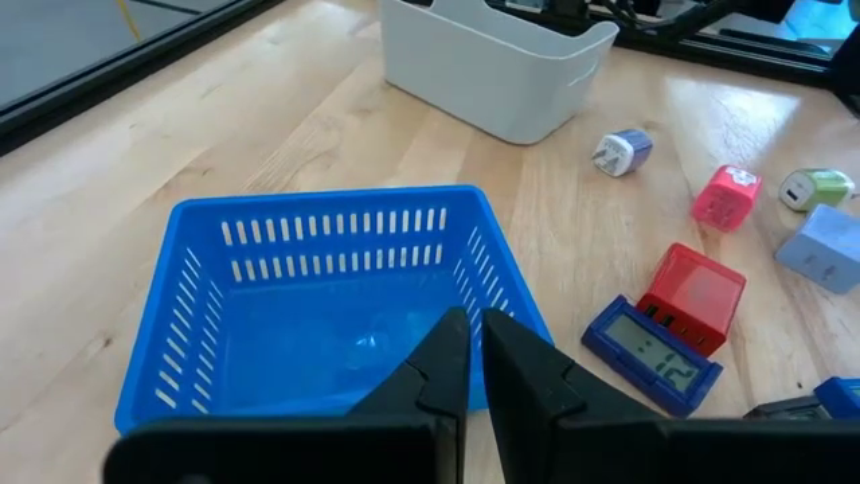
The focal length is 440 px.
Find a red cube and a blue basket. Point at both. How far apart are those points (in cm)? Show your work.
Red cube: pixel (691, 297), depth ≈ 24.4 cm
Blue basket: pixel (309, 281), depth ≈ 25.0 cm
Gap in the image plane ≈ 21.6 cm
Depth gap = 25.0 − 24.4 = 0.6 cm
Distance = √(gap in the image plane² + depth gap²) = √(21.6² + 0.6²) = 21.6 cm
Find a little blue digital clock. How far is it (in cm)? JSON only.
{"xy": [673, 374], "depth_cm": 22.3}
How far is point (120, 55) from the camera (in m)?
0.384
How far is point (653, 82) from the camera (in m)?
0.520
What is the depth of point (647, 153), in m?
0.367
